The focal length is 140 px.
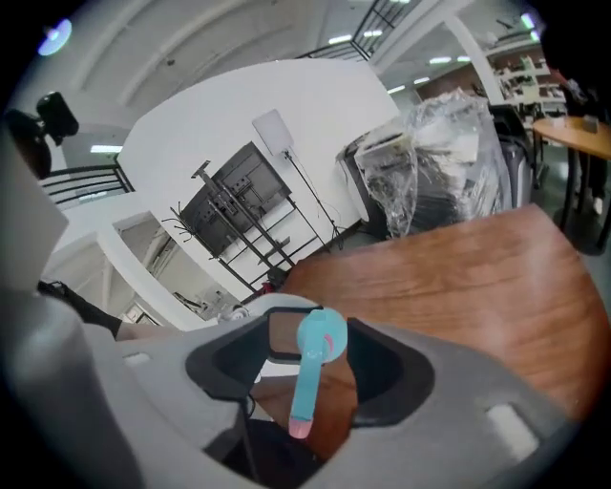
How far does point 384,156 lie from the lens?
0.449 metres

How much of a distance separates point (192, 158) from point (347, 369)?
7.162 ft

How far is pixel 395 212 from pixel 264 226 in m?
1.354

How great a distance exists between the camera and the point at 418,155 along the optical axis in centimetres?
34.1

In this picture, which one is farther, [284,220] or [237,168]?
[284,220]

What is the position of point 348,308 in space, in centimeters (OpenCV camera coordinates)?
(11.4, 17.5, 36.9)

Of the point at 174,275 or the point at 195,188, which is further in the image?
the point at 174,275

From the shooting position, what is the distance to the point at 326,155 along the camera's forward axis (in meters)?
1.501

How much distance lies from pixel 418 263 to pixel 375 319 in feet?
0.621

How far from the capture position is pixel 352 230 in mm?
1883

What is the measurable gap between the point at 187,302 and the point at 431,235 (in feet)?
15.244

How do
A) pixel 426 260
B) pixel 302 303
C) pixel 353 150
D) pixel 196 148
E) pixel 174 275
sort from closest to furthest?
1. pixel 302 303
2. pixel 426 260
3. pixel 353 150
4. pixel 196 148
5. pixel 174 275

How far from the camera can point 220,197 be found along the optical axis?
126.1 cm

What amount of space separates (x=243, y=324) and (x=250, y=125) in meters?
1.897

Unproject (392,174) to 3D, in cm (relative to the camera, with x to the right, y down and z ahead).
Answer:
(33.0, -27.2, 47.6)

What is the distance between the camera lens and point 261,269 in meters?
1.884

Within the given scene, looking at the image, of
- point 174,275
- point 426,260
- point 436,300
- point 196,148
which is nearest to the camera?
point 436,300

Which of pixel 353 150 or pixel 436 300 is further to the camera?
pixel 353 150

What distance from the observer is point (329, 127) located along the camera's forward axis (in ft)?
4.604

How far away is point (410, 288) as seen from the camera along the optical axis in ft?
0.976

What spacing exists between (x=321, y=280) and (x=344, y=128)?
181.9cm

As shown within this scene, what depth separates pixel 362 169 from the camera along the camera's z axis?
0.658 metres

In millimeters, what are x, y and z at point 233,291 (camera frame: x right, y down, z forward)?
(-1235, 784, 2206)
